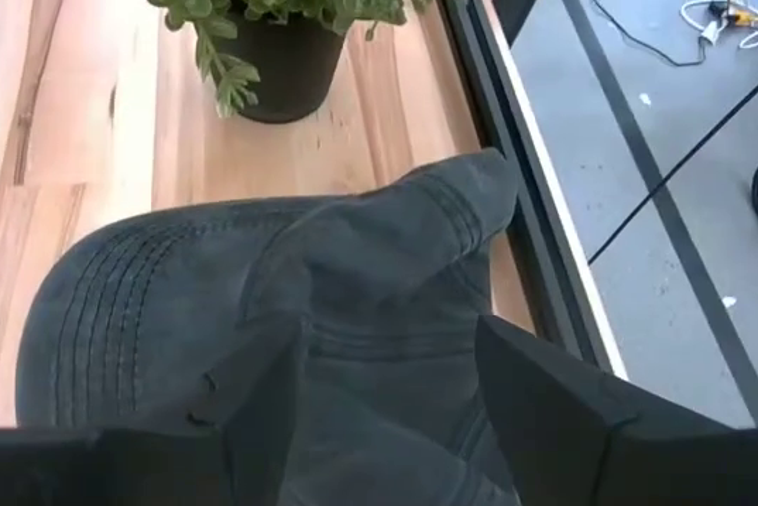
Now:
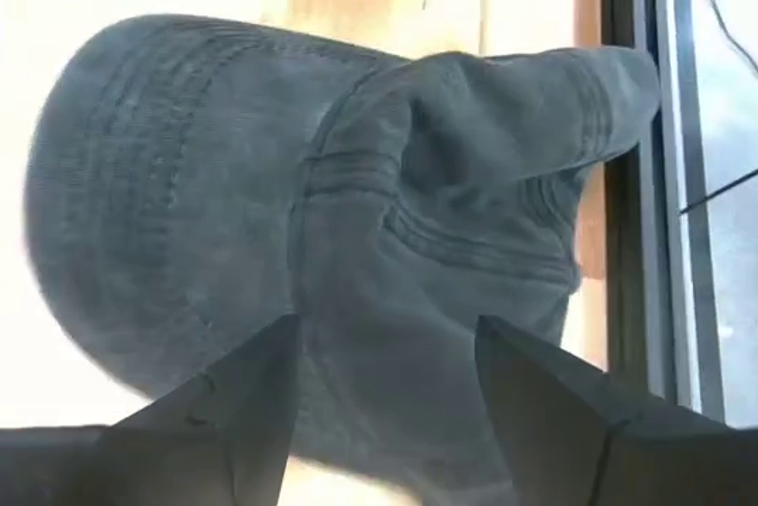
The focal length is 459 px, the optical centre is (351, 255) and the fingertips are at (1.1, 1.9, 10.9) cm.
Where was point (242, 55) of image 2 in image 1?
[171, 249]
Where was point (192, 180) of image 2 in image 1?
[152, 367]
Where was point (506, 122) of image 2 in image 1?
[392, 246]
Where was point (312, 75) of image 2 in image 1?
[230, 248]
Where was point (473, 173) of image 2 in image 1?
[377, 292]
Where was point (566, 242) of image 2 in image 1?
[481, 308]
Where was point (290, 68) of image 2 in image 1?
[211, 248]
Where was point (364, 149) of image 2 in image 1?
[276, 310]
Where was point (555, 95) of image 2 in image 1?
[423, 213]
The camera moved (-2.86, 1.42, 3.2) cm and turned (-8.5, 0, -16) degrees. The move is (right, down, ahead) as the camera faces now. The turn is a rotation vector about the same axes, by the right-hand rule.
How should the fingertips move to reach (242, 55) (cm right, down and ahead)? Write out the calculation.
Same point in image 1: (171, 249)
Lens distortion: small
Without the rotation = (171, 249) rotated by (8.5, 0, 16) degrees = (186, 130)
Shift in y = 130 − 55 = 75 px
Pixels from centre = 130 − 255 = -125 px
Depth = (focal length × move down − pixels from centre × move ahead) ÷ shift = (459 × 1.42 − (-125) × 3.2) ÷ 75 = (651.78 − (-400)) ÷ 75 = 1051.78 ÷ 75 = 14.0 cm
Right of the camera = (x − centre x) × depth ÷ focal length = (242 − 351) × 14.0 ÷ 459 = -3.3 cm
Down from the camera = (y − centre y) × depth ÷ focal length = (55 − 255) × 14.0 ÷ 459 = -6.1 cm
Offset = (right, down, depth) − fingertips = (-3.3, -6.1, 14.0) − (1.1, 1.9, 10.9) = (-4.4, -8.0, 3.1) cm
Between the fingers? no
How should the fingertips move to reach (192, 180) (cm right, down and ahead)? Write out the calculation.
Same point in image 1: (152, 367)
Lens distortion: small
Without the rotation = (152, 367) rotated by (8.5, 0, 16) degrees = (142, 240)
Shift in y = 240 − 180 = 60 px
Pixels from centre = 240 − 255 = -15 px
Depth = (focal length × move down − pixels from centre × move ahead) ÷ shift = (459 × 1.42 − (-15) × 3.2) ÷ 60 = (651.78 − (-48)) ÷ 60 = 699.78 ÷ 60 = 11.7 cm
Right of the camera = (x − centre x) × depth ÷ focal length = (192 − 351) × 11.7 ÷ 459 = -4.1 cm
Down from the camera = (y − centre y) × depth ÷ focal length = (180 − 255) × 11.7 ÷ 459 = -1.9 cm
Offset = (right, down, depth) − fingertips = (-4.1, -1.9, 11.7) − (1.1, 1.9, 10.9) = (-5.2, -3.8, 0.8) cm
Between the fingers? no
